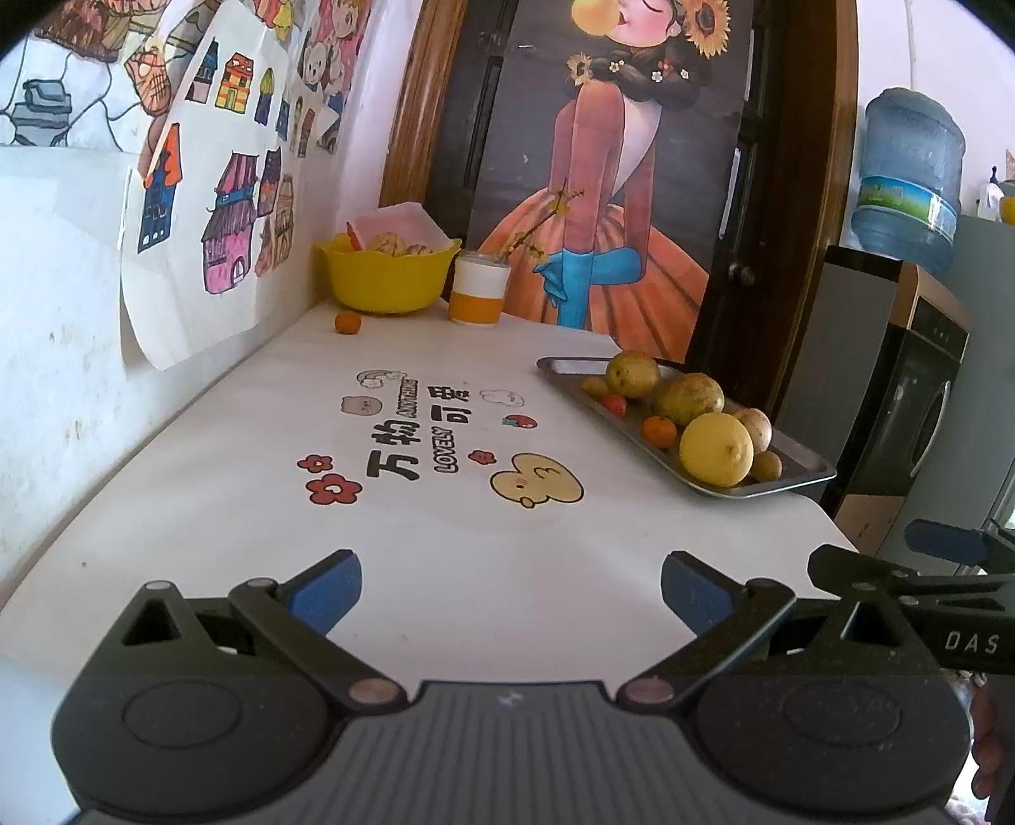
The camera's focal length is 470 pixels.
Would a camera move just long enough to touch the small red fruit at [615, 402] be too short to touch the orange-and-white cup?
(A) yes (B) no
(A) yes
A list sorted from nearest to farthest from the camera puts the small red fruit at [615, 402] before the orange-and-white cup. Is that order wrong or correct?
(A) correct (B) wrong
(A) correct
Nudging the metal tray at [819, 471] so it sits further from the image's vertical centre line means moving it which way, left or right?
(A) left (B) right
(B) right
Hit the metal tray at [819, 471] sideways toward the farthest side edge of the frame. Which way is that, left or right?
(A) left (B) right
(A) left
